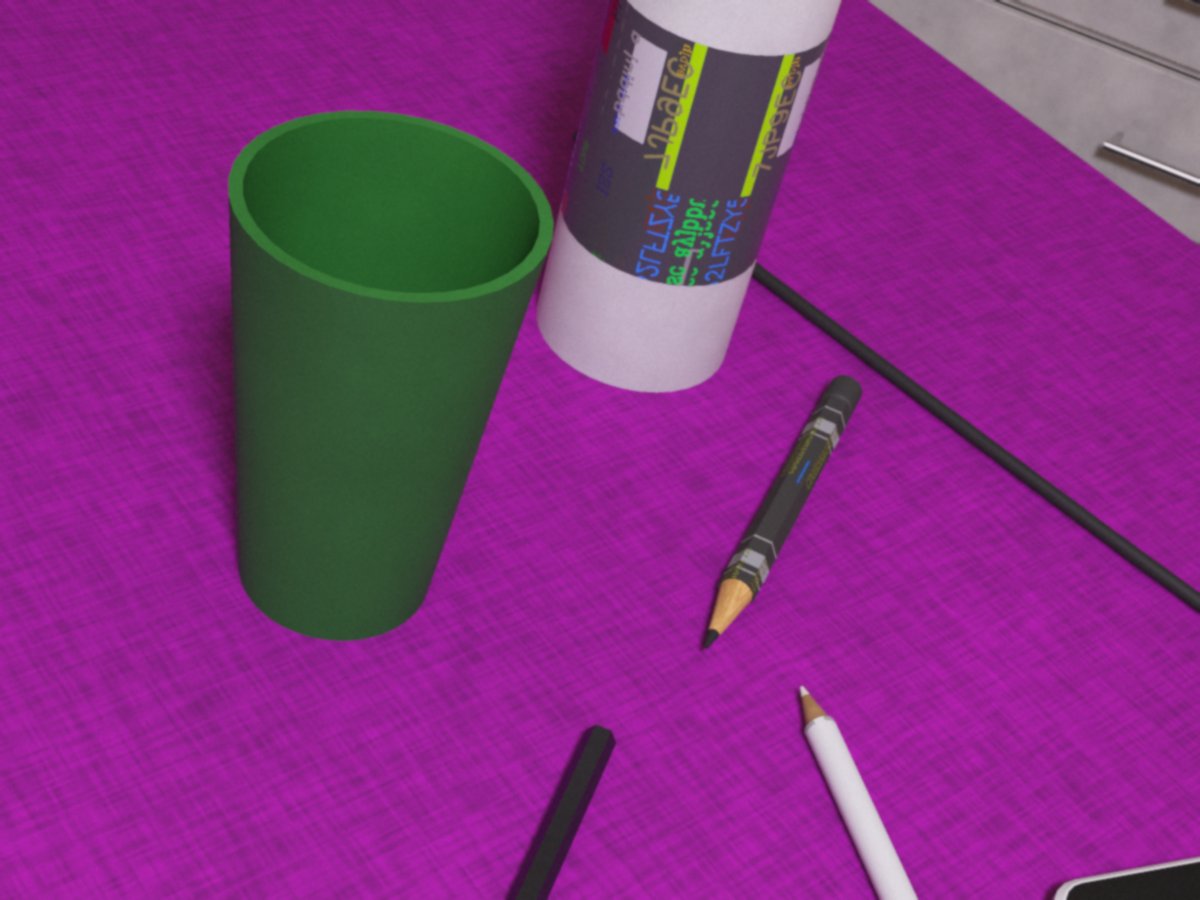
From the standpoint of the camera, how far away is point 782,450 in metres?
0.529

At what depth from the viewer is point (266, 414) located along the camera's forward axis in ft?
1.290

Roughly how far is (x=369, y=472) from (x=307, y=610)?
0.175 feet

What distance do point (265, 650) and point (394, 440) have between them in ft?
0.249

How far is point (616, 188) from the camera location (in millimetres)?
496

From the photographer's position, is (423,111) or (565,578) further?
(423,111)

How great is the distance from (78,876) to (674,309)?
23.0 centimetres

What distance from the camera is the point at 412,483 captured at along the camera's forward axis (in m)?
0.403

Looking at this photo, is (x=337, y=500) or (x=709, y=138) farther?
(x=709, y=138)

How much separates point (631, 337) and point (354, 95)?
165 mm

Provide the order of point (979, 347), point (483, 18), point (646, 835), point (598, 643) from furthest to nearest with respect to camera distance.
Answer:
point (483, 18), point (979, 347), point (598, 643), point (646, 835)

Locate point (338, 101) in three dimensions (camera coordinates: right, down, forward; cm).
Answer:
(-9.0, -12.0, 61.9)

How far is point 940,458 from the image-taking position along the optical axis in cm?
54.2

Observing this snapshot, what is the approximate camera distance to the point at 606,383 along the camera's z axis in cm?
53.5

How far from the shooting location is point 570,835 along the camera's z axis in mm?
405

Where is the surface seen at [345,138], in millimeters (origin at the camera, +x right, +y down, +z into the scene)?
(-57, -70, 406)

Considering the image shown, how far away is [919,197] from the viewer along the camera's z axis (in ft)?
2.137
